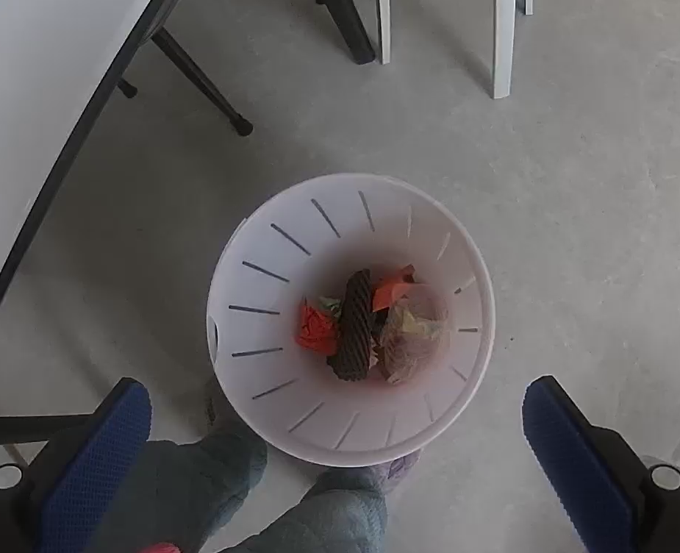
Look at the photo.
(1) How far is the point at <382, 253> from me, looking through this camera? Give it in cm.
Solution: 54.8cm
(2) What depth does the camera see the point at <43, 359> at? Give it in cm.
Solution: 109.2cm
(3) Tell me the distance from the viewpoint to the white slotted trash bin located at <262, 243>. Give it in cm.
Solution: 43.6cm
